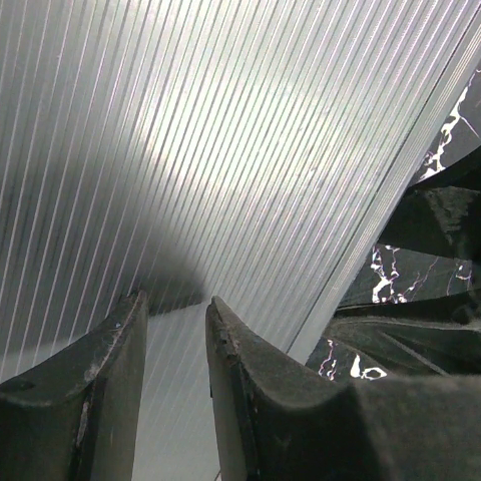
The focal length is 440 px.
- Left or right: where is the ribbed lid @ (13, 149) relative to the jaws?
- Left.
